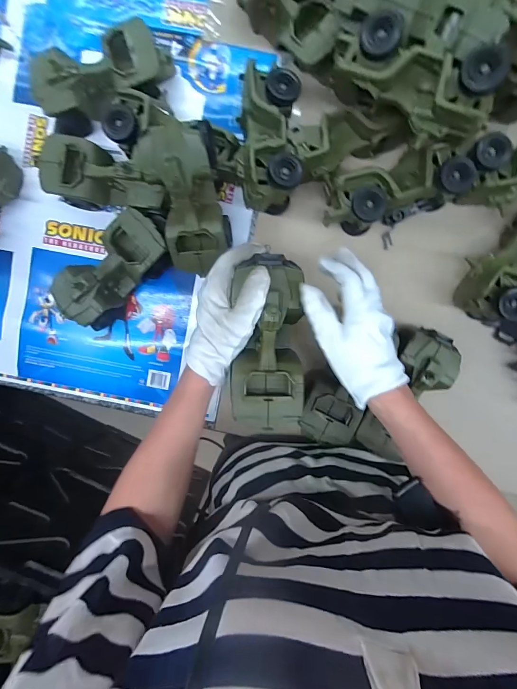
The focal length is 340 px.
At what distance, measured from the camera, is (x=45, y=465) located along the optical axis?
0.906 meters

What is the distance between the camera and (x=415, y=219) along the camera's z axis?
501mm

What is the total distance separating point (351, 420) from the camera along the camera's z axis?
1.534 feet

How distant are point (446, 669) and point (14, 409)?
1.255 metres

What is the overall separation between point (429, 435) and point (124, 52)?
23.15 inches

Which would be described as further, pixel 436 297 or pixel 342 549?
pixel 436 297

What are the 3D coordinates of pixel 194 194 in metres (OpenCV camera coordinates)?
(-0.082, -0.193, 0.443)

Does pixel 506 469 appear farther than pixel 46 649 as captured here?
Yes

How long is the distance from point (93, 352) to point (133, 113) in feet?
1.124

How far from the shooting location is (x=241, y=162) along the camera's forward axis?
442 millimetres

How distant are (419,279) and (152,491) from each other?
46.7 centimetres

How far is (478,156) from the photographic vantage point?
1.422 feet

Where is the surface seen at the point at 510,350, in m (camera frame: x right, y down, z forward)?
(0.369, 0.009, 0.505)

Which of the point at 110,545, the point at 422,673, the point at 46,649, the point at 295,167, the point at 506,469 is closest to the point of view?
the point at 422,673

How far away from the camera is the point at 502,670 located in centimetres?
16.7

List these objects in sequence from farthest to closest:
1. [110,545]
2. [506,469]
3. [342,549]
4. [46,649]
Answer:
[506,469] → [110,545] → [342,549] → [46,649]

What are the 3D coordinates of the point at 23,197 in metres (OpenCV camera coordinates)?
(-0.355, -0.222, 0.521)

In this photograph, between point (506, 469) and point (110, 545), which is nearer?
point (110, 545)

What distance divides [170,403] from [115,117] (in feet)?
1.217

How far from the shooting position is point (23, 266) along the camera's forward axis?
1.763 feet

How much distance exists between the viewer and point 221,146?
0.452 meters

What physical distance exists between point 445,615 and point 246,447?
314 mm

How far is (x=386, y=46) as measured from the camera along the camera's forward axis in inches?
14.44
